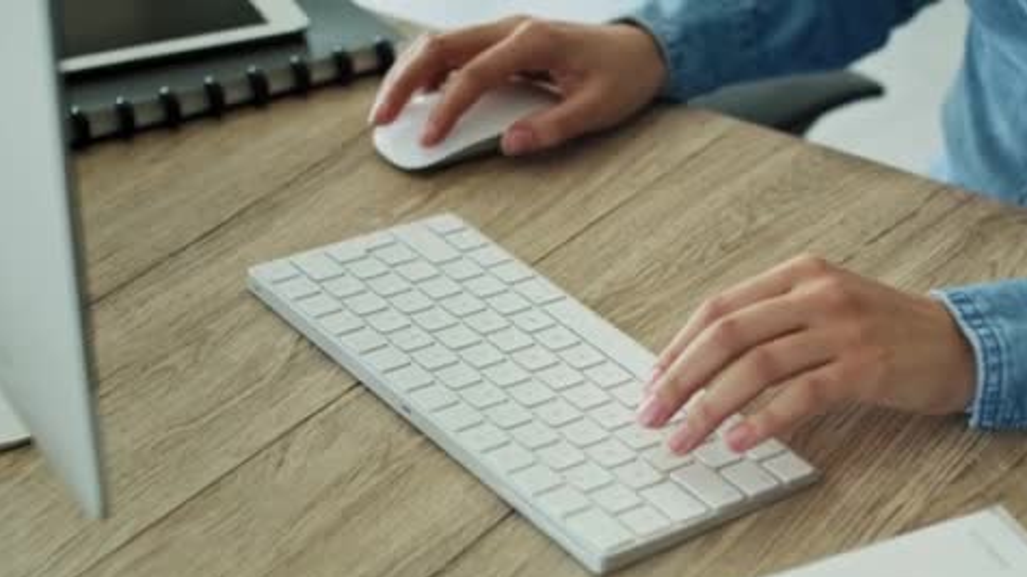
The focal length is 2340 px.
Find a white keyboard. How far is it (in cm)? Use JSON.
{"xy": [517, 387], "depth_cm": 108.6}
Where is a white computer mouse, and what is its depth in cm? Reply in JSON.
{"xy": [465, 130], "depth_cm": 129.6}
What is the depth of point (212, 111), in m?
1.325
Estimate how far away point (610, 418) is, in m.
1.071
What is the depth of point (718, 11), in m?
1.412
